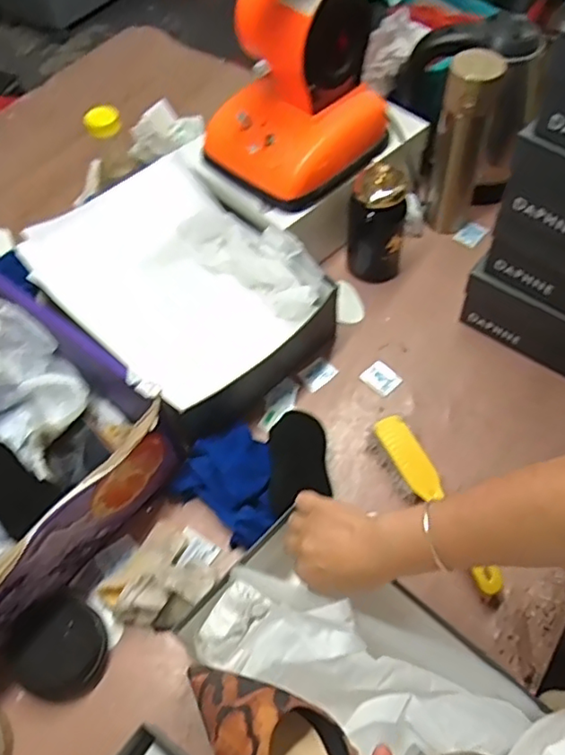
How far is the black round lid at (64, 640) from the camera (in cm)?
61.0
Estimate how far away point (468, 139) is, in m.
0.806
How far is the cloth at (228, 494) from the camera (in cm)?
69.6
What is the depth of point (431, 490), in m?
0.665
